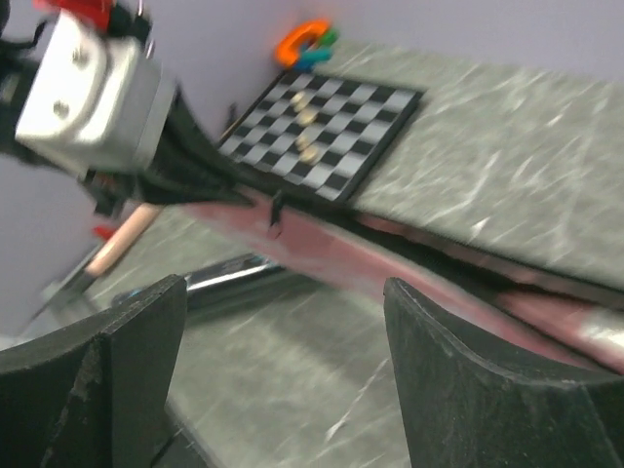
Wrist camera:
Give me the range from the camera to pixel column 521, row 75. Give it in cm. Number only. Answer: 65.0
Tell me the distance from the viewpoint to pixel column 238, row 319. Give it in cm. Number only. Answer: 58.7
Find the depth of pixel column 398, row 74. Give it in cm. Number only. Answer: 75.4
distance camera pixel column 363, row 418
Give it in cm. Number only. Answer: 46.0
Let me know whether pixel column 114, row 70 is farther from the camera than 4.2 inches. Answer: yes
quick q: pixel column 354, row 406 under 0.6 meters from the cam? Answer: yes
